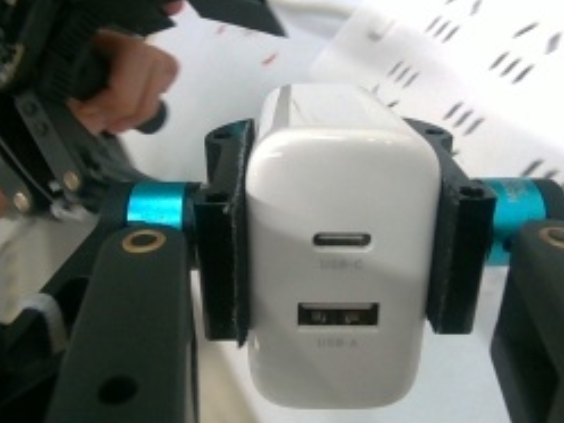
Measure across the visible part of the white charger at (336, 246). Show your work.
Actual span ≈ 3.2 cm
Endpoints: (251, 246), (430, 246)
Span in the image = 430 − 251 = 179 px
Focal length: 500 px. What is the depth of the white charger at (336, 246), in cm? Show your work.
Distance from the camera = focal length × actual span / span in the image = 500 × 3.2 / 179 = 8.9 cm
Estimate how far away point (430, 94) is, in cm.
20.5
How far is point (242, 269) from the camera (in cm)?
9.0
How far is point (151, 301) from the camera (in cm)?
6.3
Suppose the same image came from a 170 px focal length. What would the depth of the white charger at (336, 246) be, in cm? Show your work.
Distance from the camera = focal length × actual span / span in the image = 170 × 3.2 / 179 = 3.0 cm
